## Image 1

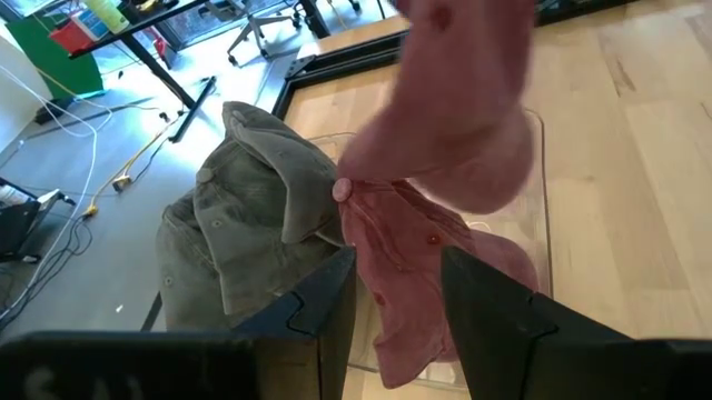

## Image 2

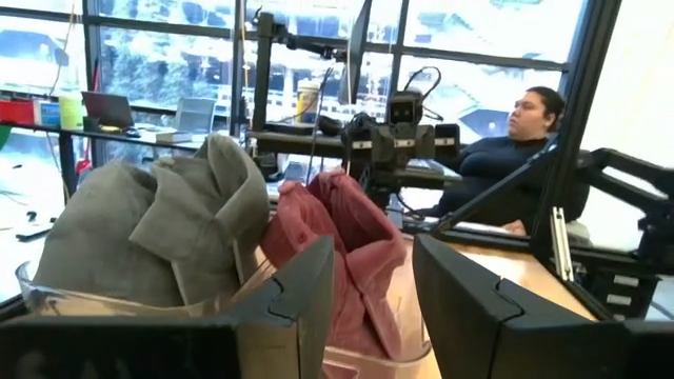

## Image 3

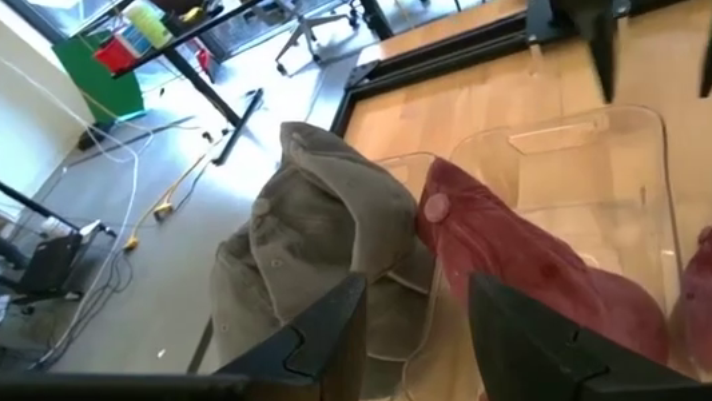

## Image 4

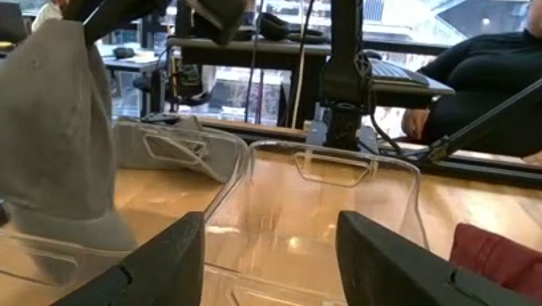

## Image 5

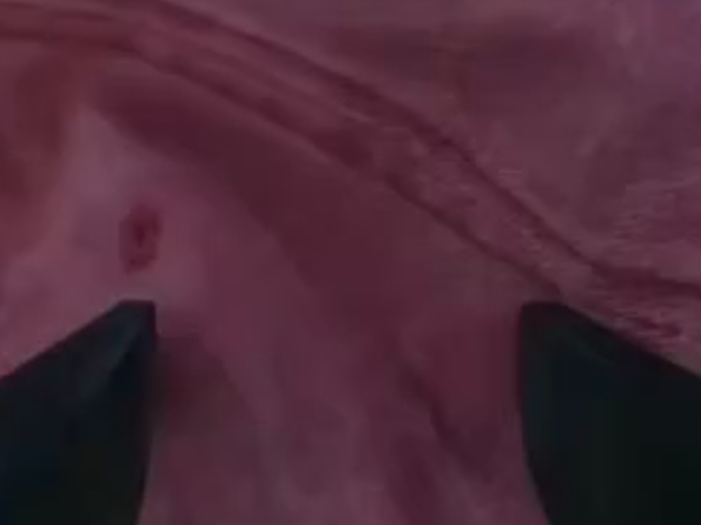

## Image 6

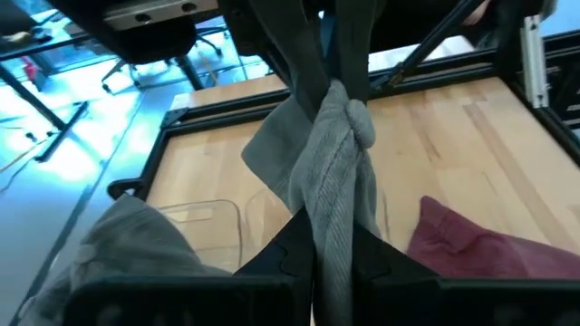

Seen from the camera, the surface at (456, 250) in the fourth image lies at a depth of 445 millimetres.
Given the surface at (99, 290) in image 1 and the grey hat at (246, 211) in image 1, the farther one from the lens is the surface at (99, 290) in image 1.
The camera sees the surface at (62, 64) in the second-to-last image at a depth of 146 millimetres.
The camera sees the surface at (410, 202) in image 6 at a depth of 439 millimetres.
